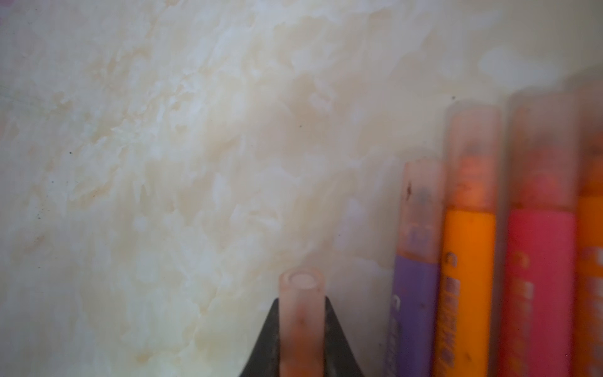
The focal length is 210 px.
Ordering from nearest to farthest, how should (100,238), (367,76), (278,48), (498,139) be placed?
(498,139)
(367,76)
(278,48)
(100,238)

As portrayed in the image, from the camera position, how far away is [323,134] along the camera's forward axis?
111mm

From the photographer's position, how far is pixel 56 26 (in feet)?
0.849

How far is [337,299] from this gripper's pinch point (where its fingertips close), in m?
0.020

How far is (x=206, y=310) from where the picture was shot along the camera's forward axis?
127 millimetres

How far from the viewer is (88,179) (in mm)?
192

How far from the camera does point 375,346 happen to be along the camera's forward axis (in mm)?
92

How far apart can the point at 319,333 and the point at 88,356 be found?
0.207m

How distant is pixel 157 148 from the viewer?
16.1cm

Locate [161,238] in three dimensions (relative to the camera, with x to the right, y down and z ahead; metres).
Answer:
(-0.097, 0.032, 0.148)

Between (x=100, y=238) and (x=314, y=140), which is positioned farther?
(x=100, y=238)

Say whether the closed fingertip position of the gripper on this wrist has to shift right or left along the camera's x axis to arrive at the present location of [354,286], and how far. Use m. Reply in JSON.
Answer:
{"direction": "right", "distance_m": 0.026}

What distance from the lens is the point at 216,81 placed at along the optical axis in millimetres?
145

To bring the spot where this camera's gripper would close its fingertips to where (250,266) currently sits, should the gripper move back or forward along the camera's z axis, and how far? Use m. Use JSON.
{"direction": "forward", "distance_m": 0.024}

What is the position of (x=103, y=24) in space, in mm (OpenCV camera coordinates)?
(-199, -157, 215)

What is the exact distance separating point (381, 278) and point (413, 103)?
0.247ft

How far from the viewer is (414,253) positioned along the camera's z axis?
0.262ft

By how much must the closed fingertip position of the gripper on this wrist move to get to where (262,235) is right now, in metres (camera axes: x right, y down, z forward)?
(-0.020, -0.026, 0.024)

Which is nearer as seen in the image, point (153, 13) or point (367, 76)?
point (367, 76)

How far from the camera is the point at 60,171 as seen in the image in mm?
214

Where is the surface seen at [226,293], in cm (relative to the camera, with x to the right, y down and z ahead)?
(-4.3, 5.7, 12.3)

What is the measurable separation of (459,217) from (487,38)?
0.073m

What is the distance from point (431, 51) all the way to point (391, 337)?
115mm

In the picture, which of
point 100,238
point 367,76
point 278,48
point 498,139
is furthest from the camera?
point 100,238

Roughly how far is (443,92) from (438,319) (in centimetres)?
8.6

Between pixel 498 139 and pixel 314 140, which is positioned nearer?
pixel 498 139

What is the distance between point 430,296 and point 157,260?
6.43 inches
